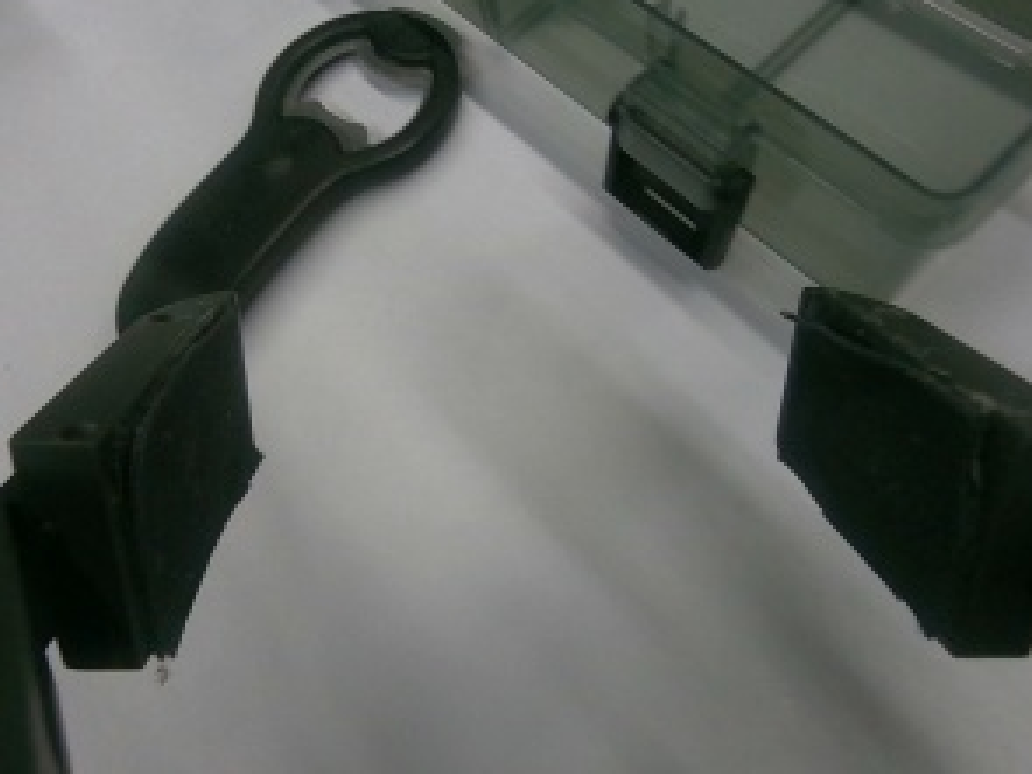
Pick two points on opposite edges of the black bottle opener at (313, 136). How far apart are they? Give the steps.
Real span ≈ 9.0 cm
Edge pixels: (121, 294), (440, 33)
Apparent span = √((440 − 121)² + (294 − 33)²) = 412 px
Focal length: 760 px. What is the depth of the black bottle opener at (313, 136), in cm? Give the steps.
Distance from the camera = focal length × real span / apparent span = 760 × 9.0 / 412 = 16.6 cm
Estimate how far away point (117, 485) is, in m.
0.067
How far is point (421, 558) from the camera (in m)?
0.136
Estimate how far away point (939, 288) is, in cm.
13.3
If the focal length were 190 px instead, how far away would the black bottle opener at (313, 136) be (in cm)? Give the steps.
Distance from the camera = focal length × real span / apparent span = 190 × 9.0 / 412 = 4.2 cm
